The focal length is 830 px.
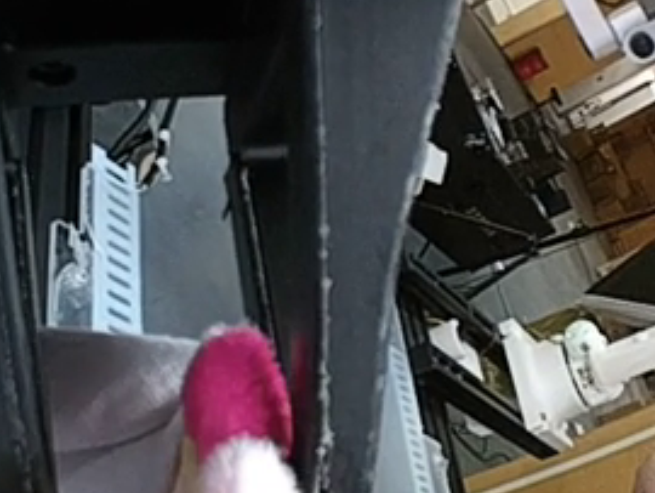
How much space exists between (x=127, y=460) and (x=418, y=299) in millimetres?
793

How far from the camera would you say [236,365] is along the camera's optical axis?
8.6 cm

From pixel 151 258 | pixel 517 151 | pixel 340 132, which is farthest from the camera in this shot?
pixel 517 151

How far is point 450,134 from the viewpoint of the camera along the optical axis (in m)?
3.680

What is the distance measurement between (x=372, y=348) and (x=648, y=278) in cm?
316.0

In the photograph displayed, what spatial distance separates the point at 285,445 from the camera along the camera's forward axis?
8.3 cm

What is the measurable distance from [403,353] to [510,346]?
1.013ft

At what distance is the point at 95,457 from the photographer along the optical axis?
114 millimetres

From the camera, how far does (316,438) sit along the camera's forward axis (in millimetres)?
82

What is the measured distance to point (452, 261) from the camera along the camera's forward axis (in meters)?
3.903

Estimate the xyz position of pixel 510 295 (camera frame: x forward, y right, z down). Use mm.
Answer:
(4223, 941, 255)

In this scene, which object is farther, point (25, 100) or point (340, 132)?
point (25, 100)

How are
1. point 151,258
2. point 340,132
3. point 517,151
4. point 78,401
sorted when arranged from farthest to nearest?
point 517,151
point 151,258
point 78,401
point 340,132

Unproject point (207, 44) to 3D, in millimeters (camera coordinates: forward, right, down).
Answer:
(121, -18, -30)

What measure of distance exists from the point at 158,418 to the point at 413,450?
63.6cm

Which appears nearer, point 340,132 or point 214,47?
point 340,132

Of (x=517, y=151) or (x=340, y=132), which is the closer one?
(x=340, y=132)

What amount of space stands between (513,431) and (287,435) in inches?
37.46

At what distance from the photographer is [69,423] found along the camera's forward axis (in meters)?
0.115

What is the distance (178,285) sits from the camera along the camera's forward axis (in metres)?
0.499

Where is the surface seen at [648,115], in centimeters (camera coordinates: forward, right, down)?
(476.7, 196.0, -75.2)

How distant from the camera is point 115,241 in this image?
0.458 metres

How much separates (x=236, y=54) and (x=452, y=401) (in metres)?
0.776
